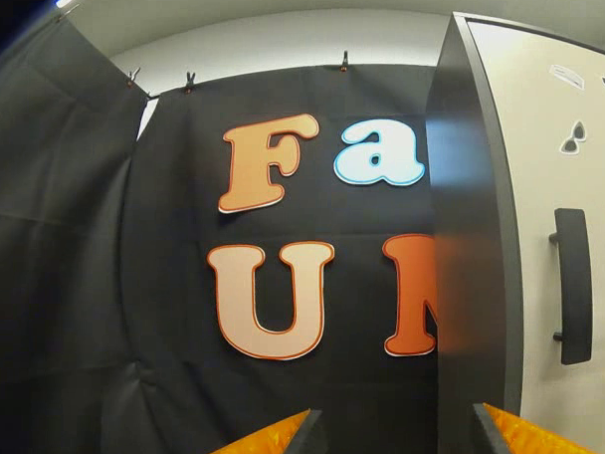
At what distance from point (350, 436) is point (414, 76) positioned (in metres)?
1.16

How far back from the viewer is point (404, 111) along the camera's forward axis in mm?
829

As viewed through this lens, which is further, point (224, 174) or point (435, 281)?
point (224, 174)

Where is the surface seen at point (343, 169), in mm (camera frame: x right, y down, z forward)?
(98, -164, 786)

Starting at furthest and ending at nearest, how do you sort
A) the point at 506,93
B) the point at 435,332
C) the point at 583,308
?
the point at 435,332
the point at 506,93
the point at 583,308

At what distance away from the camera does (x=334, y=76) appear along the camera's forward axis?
920mm

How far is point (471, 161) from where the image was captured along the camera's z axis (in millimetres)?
323

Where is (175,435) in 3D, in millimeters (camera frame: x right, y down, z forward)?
(-438, 652, 701)

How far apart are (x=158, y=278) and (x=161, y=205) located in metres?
0.23

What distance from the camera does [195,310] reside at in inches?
30.57

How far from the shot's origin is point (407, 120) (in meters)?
0.81

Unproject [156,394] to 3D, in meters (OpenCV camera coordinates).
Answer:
(-0.466, 0.509, 0.738)

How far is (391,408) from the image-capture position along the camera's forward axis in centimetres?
57.3

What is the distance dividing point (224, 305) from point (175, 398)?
1.203ft

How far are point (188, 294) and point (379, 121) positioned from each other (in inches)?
28.70

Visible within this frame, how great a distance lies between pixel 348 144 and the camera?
81.5 cm

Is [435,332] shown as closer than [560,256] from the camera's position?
No

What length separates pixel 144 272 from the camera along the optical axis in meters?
0.85

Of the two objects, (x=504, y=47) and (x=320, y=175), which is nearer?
(x=504, y=47)

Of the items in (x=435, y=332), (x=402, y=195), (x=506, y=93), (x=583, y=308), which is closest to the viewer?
(x=583, y=308)

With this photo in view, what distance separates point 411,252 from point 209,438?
0.80 meters

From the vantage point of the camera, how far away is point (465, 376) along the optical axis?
32.7cm

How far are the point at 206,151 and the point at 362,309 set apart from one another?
2.205 feet
